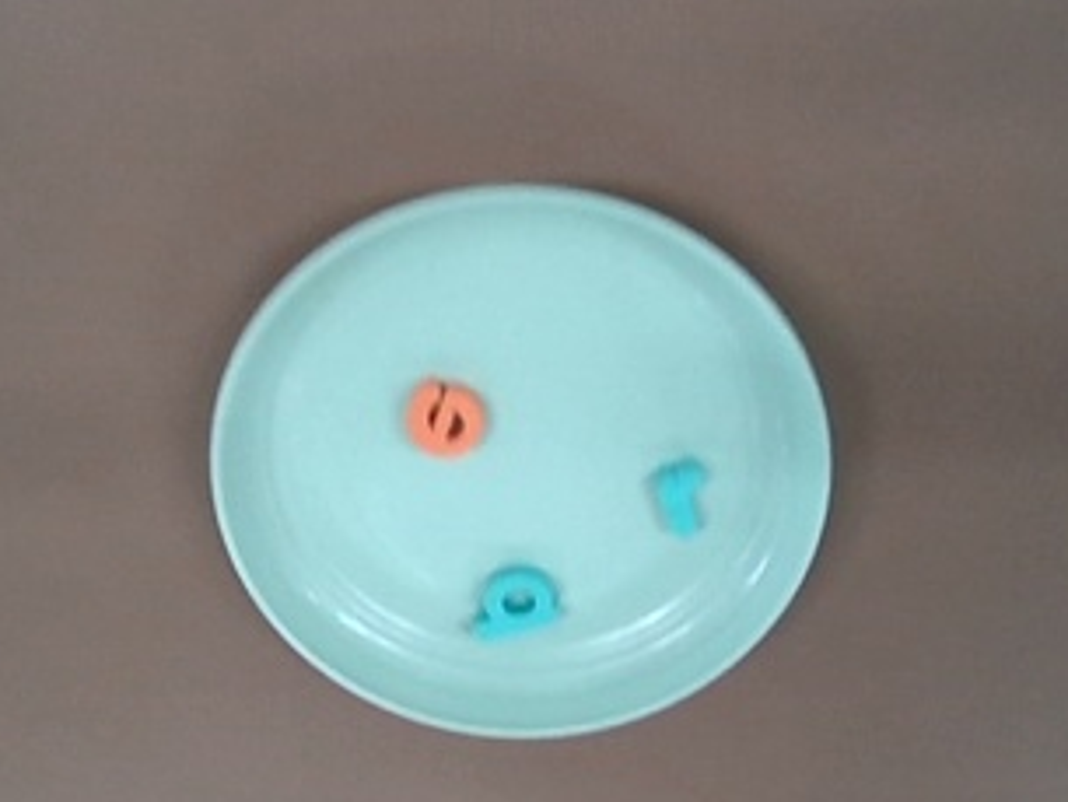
The green plate appears at a camera distance of 0.435 meters.
From the image, the width of the green plate is estimated at 0.198 meters.
